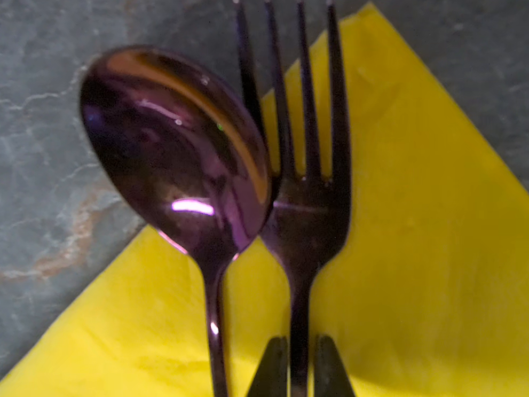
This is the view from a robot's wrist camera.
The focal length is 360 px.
1. Which side of the spoon at (175, 153) would I tap, right or left as seen in the image, to move it closer to the fork at (304, 197)?
left
2. Which side of the fork at (304, 197), left or right in the camera view, faces away from the spoon at (175, 153)?
right
3. Which image half, left or right, should the arm drop a lid in so it shares a side with the part of the paper napkin at (447, 287)?
right
